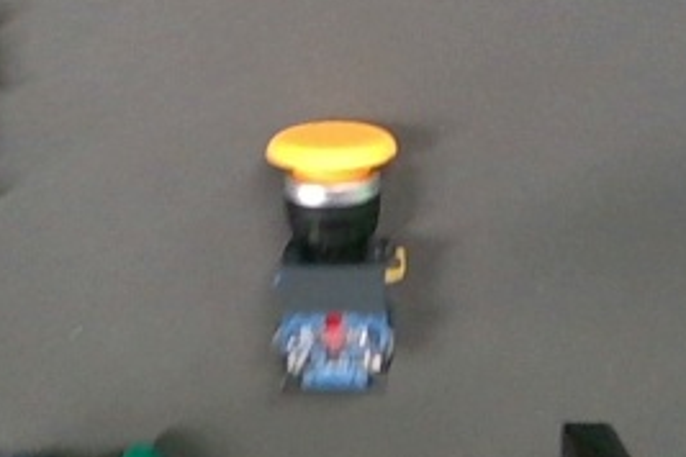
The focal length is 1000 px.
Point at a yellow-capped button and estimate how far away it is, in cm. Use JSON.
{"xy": [335, 150], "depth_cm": 29.6}
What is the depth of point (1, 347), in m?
0.34
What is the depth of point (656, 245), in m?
0.32
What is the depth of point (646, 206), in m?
0.32
